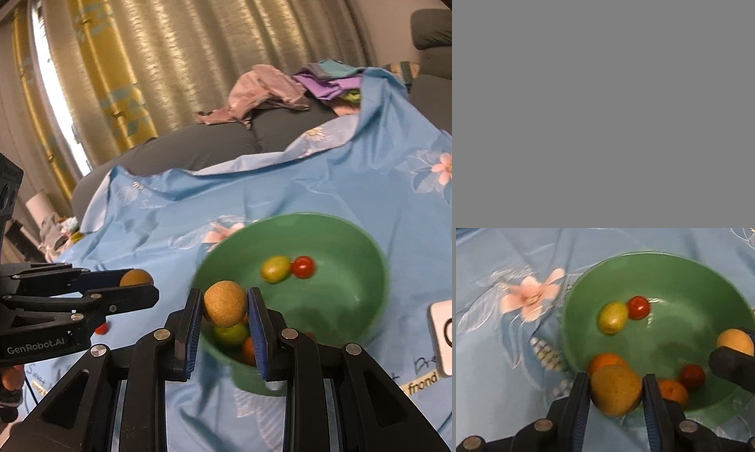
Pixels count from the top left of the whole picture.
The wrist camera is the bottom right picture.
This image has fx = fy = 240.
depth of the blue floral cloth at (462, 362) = 0.256 m.
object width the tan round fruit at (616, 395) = 0.024 m.
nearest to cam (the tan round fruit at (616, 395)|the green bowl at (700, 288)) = The tan round fruit.
